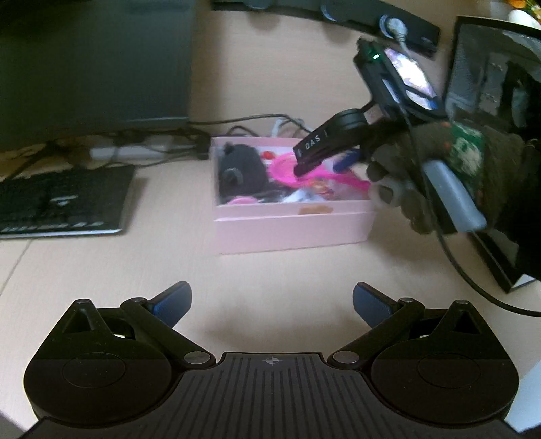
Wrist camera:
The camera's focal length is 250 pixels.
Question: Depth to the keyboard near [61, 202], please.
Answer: The camera's distance to the keyboard near [61, 202] comes out to 27.1cm.

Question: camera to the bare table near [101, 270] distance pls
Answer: The bare table near [101, 270] is at a depth of 24.0cm.

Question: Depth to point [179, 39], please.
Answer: From the viewpoint of this photo, point [179, 39] is 28.4cm away.

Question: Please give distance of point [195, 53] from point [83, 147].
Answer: Measured point to point, point [195, 53] and point [83, 147] are 32.7cm apart.

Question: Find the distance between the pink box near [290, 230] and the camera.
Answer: The distance from the camera to the pink box near [290, 230] is 28.2cm.

